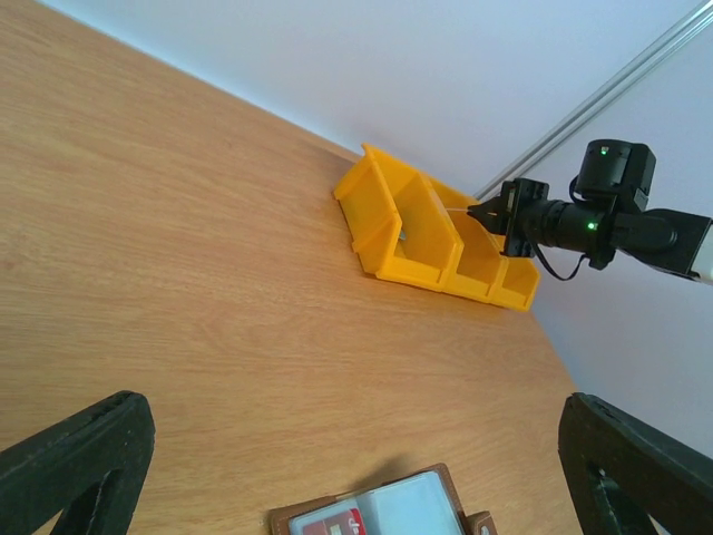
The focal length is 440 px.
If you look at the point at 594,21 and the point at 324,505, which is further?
the point at 594,21

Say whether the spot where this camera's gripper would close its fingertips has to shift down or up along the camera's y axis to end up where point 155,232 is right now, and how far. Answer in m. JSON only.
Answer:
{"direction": "up", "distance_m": 0.060}

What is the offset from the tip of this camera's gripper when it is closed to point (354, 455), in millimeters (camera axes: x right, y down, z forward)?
(1, 122, 259)

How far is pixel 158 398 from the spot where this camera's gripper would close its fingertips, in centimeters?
22.9

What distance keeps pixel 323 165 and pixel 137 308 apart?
385mm

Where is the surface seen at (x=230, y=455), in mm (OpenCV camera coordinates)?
(-81, 126, 287)

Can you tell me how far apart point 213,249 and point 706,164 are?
31.03 inches

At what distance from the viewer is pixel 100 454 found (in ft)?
0.25

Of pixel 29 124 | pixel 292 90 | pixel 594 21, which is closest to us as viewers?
pixel 29 124

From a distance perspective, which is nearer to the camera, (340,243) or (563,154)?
(340,243)

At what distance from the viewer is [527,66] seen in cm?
73.6

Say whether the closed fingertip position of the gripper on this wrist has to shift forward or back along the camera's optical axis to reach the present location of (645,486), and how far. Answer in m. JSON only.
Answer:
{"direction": "back", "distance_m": 0.027}

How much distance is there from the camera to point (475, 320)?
0.65m

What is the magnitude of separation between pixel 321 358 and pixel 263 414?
8.6 centimetres

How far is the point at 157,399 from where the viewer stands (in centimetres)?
27.8

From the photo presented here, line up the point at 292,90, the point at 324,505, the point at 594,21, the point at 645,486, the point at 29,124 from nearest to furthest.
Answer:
the point at 645,486, the point at 324,505, the point at 29,124, the point at 292,90, the point at 594,21

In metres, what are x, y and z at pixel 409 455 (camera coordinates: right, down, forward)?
(0.051, 0.173, 0.394)

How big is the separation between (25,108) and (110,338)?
0.696 feet

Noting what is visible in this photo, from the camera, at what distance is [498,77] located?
2.408 ft

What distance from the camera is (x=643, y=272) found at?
0.74 meters

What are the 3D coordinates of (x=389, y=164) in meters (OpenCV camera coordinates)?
(0.050, -0.138, 0.601)

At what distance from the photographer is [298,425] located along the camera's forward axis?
1.101 ft

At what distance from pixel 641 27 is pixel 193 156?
77.9 cm

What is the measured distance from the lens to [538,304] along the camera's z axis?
33.68 inches

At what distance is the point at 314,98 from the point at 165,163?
313mm

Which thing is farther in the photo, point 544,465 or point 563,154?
point 563,154

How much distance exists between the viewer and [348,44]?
60.5cm
